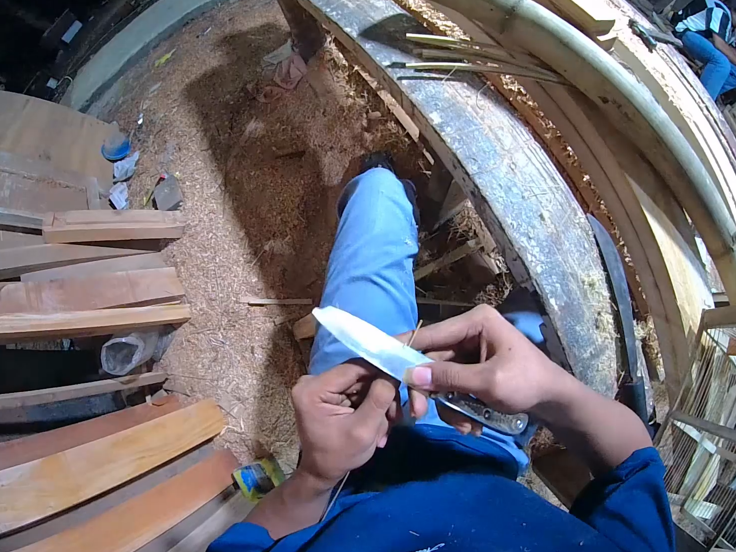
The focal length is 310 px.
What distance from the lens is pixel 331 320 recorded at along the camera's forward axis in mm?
219

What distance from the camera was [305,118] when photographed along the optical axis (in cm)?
104.1

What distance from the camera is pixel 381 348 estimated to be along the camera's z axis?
8.80 inches

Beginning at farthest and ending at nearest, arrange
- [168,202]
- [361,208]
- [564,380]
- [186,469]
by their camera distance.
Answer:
1. [168,202]
2. [186,469]
3. [361,208]
4. [564,380]

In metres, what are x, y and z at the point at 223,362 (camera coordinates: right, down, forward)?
(-0.460, 0.274, 0.881)

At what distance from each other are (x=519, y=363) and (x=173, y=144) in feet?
4.991

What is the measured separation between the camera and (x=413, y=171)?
0.897m

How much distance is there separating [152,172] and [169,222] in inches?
16.19

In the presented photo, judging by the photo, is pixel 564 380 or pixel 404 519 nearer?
pixel 564 380

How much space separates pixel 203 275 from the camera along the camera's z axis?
0.945m

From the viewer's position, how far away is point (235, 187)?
101.8 cm

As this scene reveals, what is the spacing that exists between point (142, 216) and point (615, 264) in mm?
1294

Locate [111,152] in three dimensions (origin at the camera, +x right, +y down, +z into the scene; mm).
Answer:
(-1411, -712, 1158)

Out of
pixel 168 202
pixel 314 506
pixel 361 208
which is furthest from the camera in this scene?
pixel 168 202

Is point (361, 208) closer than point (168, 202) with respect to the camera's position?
Yes

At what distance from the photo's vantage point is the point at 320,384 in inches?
8.60

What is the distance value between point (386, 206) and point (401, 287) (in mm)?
114

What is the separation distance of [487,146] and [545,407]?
1.059ft

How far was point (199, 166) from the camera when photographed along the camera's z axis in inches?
41.83

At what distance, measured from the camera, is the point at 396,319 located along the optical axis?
16.39 inches

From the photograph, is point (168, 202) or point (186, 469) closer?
point (186, 469)

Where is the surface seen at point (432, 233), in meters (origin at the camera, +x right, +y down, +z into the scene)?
(0.179, -0.120, 0.846)

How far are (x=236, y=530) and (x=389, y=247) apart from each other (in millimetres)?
428
